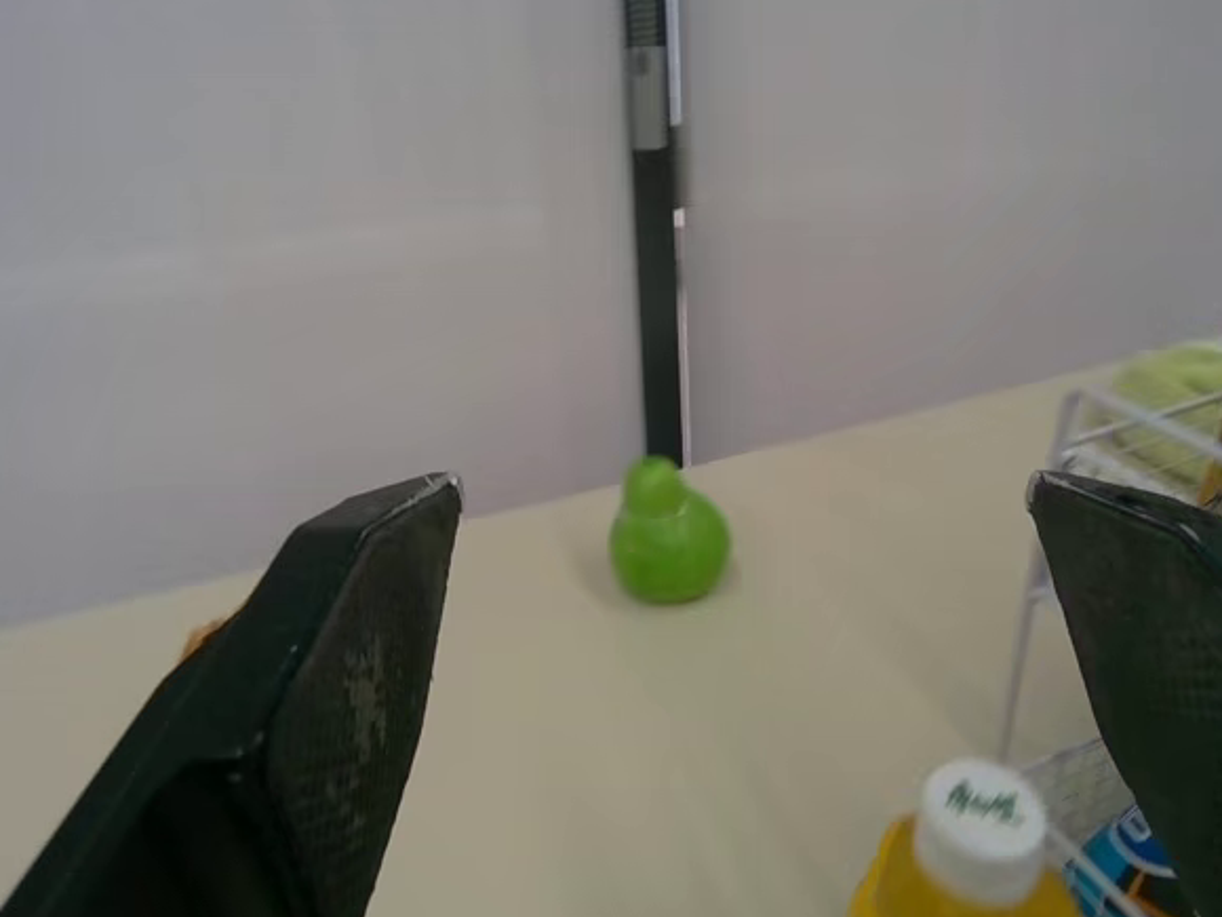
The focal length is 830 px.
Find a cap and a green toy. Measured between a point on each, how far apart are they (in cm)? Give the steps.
Cap: at (980, 827), depth ≈ 19.5 cm
Green toy: at (666, 538), depth ≈ 49.0 cm
Gap in the image plane ≈ 8.2 cm
Depth gap = 49.0 − 19.5 = 29.5 cm
Total distance = √(gap in the image plane² + depth gap²) = √(8.2² + 29.5²) = 30.6 cm
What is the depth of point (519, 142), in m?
0.63
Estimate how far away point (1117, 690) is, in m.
0.08
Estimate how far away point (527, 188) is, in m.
0.65
